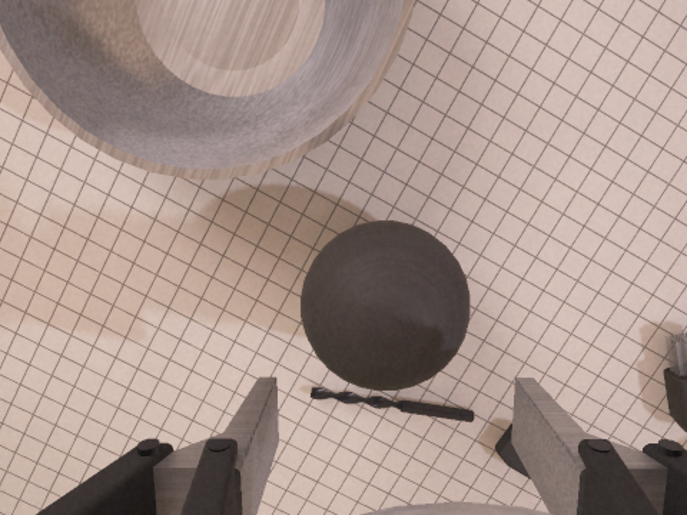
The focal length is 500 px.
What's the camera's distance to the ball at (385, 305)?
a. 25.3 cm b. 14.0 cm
b
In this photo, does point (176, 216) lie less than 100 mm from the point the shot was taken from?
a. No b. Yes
a
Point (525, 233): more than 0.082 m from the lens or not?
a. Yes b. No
a
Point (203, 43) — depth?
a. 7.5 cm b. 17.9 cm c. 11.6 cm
b
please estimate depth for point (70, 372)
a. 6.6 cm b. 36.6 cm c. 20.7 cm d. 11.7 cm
c
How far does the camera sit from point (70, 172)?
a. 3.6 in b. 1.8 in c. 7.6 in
c
